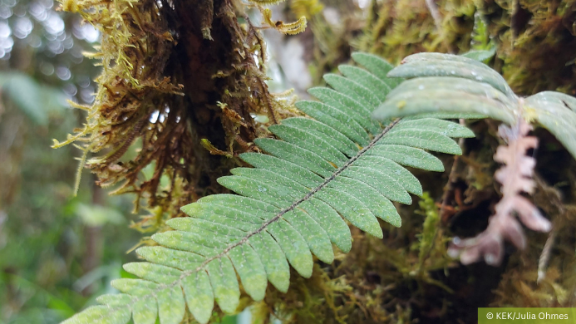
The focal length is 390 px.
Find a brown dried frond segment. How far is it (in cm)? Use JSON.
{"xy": [509, 202], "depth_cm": 10.9}
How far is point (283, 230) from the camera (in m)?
0.163
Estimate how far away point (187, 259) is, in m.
0.152
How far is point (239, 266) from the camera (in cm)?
15.0
